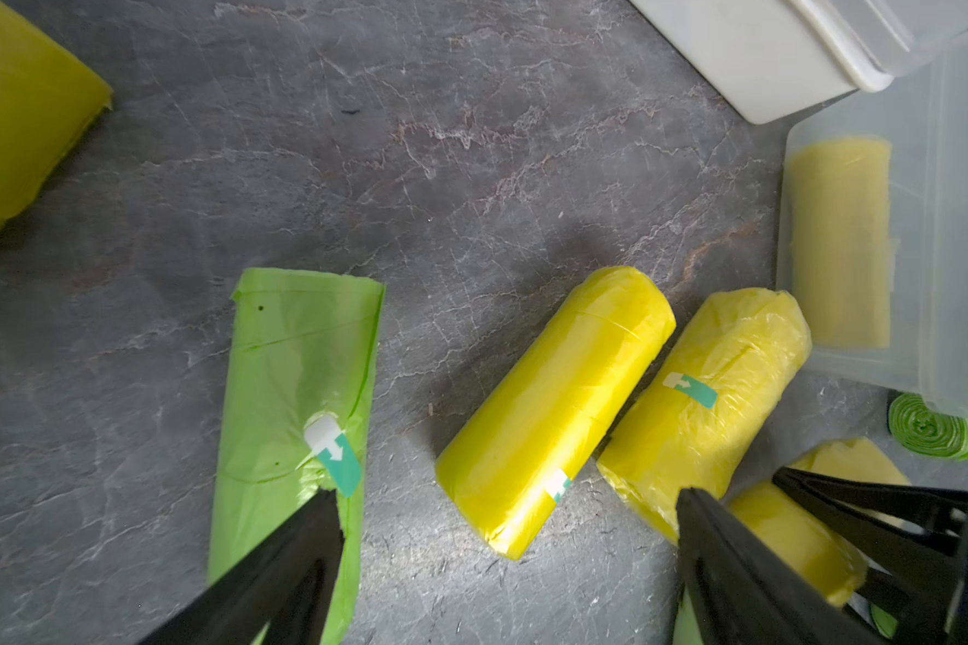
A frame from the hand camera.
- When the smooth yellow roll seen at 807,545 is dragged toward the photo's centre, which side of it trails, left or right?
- right
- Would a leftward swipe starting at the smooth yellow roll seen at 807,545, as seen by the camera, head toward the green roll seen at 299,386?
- yes
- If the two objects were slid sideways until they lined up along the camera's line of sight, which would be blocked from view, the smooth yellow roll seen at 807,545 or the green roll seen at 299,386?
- the smooth yellow roll
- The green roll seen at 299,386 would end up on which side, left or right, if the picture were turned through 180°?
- right
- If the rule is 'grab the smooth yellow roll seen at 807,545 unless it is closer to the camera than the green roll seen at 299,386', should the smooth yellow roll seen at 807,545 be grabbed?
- yes
